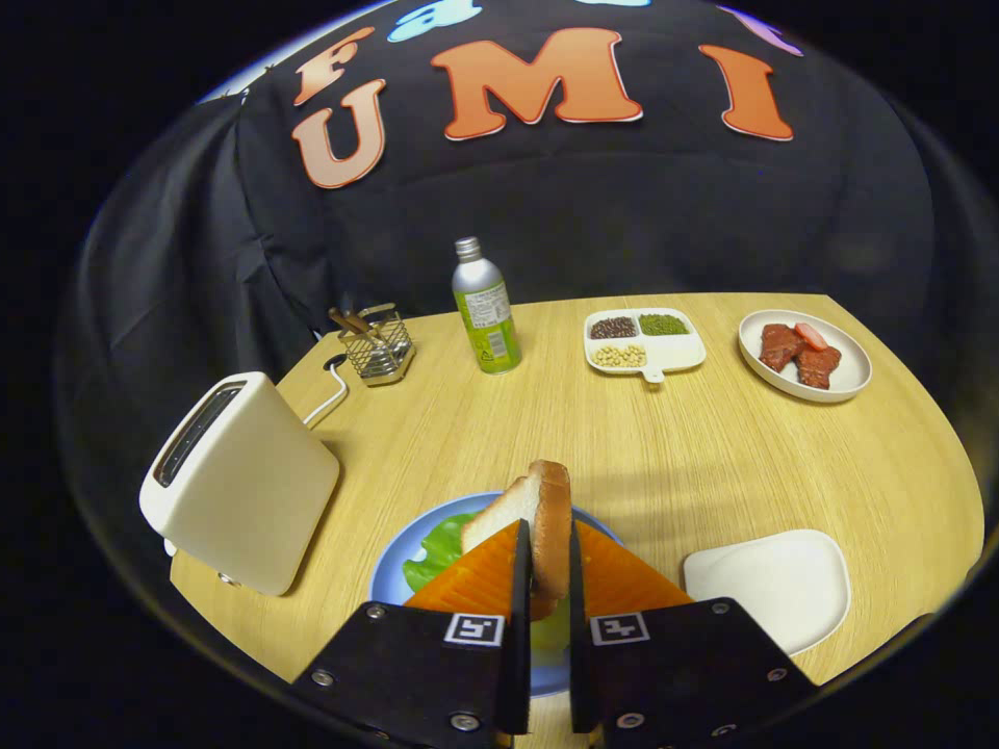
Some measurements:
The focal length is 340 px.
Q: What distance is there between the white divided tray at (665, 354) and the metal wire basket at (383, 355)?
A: Around 408 mm, point to point.
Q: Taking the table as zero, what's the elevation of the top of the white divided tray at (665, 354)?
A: Its top is 18 mm up.
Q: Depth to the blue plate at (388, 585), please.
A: Close to 197 mm.
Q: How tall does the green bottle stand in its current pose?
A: It stands 193 mm high.
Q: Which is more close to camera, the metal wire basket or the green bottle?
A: The green bottle, I think.
